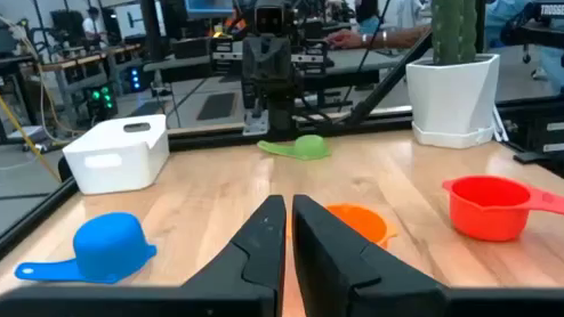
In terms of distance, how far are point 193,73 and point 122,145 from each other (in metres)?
0.622

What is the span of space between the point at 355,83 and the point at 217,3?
58.2 cm

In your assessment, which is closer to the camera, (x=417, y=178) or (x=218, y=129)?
(x=417, y=178)

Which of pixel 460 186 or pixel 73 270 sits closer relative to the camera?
pixel 73 270

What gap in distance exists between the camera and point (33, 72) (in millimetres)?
4024

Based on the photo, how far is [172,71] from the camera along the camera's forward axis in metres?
1.126

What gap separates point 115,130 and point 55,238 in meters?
0.289

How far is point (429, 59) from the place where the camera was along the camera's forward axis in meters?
0.695

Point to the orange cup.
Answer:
(355, 219)

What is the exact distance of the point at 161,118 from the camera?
74.9 cm

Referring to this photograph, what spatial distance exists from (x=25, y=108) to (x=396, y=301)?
4.975m

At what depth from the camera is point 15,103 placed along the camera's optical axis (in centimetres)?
415.8

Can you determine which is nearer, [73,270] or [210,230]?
[73,270]

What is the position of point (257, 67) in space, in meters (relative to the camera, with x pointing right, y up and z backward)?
(-0.036, 0.130, -0.526)

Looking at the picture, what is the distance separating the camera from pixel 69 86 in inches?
169.70

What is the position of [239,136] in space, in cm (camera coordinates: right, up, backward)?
(-9.0, 4.6, -75.6)

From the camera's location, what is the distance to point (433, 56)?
64.9cm

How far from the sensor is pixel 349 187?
21.09 inches
